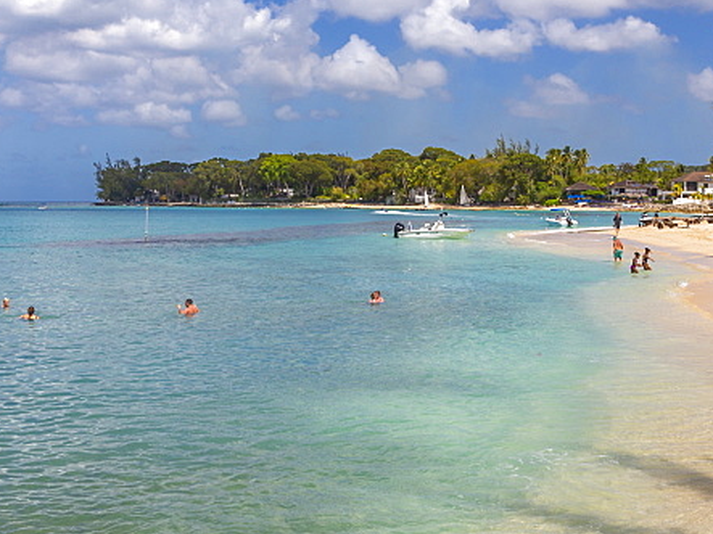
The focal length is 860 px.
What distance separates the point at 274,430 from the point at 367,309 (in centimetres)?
1490

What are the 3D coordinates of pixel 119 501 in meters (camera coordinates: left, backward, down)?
(2.75, -10.16, 2.70)

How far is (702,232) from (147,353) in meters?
59.7

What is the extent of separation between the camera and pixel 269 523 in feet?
31.0

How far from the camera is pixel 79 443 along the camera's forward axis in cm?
1262

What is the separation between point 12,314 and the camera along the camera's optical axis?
27.5 m

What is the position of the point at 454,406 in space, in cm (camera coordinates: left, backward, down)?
(-163, -1457, 230)

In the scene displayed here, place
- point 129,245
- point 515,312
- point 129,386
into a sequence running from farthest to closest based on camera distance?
point 129,245, point 515,312, point 129,386

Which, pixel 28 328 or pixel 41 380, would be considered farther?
pixel 28 328

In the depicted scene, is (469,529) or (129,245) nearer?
(469,529)

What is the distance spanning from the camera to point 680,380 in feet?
52.0

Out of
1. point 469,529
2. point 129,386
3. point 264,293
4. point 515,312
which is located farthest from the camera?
point 264,293

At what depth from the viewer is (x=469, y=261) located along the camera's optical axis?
4804cm

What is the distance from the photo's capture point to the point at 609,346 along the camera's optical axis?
19.8 m

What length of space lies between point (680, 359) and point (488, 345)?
176 inches

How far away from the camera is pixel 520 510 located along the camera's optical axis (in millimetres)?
9616

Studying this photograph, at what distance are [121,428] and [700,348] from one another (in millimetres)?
12582

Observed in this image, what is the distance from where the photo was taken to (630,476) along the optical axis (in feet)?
34.5

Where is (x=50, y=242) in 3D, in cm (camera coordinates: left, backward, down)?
(2621, -7335, -220)

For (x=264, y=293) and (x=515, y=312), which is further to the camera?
(x=264, y=293)

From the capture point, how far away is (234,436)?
12.9 metres

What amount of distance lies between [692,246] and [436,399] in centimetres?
4732

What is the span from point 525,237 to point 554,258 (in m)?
24.2
